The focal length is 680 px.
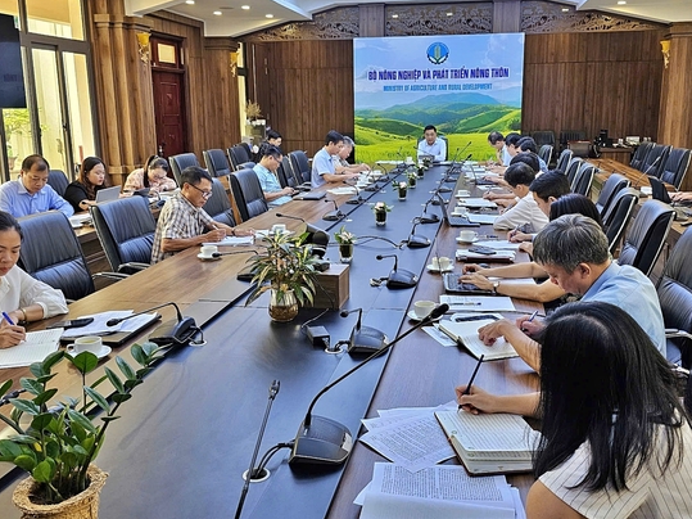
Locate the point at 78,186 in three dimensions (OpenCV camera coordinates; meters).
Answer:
(-2.11, -0.57, 5.27)

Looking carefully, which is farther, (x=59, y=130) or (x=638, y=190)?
(x=59, y=130)

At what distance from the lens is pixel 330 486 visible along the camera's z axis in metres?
1.31

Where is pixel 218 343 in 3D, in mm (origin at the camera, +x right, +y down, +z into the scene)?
(-402, 266, 2129)

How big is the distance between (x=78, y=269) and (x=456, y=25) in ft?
30.7

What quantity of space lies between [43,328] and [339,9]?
32.4 feet

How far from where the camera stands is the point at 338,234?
313 centimetres

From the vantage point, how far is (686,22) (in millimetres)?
9420

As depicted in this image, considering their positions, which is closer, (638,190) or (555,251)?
(555,251)

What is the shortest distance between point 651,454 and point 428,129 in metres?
8.52

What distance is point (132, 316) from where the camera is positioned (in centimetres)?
237

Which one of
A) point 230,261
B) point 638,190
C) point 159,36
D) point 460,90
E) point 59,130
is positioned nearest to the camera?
point 230,261

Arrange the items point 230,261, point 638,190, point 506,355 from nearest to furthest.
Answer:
point 506,355 < point 230,261 < point 638,190

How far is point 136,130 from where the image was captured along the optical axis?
7.93 meters

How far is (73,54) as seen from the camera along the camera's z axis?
7.27 m

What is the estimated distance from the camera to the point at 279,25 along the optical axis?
10.8 metres

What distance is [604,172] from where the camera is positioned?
26.4ft

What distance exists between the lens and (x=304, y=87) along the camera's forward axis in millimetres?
12093

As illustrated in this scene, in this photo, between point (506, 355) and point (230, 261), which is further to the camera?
point (230, 261)

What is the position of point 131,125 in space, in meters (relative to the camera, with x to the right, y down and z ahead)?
(-2.51, -1.57, 7.83)

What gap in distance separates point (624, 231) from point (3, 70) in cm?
518

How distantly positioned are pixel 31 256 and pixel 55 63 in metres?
4.90

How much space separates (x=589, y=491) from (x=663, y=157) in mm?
7251
